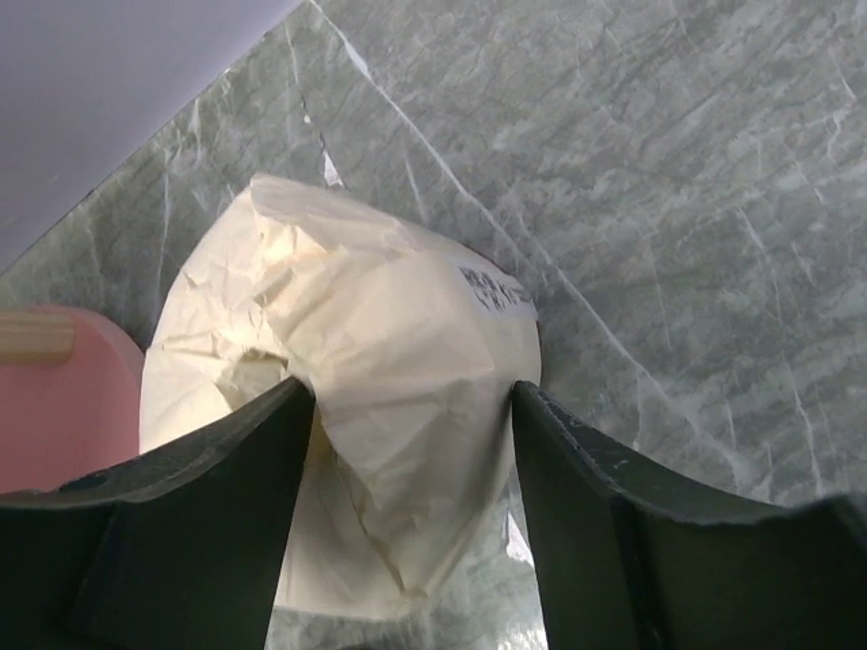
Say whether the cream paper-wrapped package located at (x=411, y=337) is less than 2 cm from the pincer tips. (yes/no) no
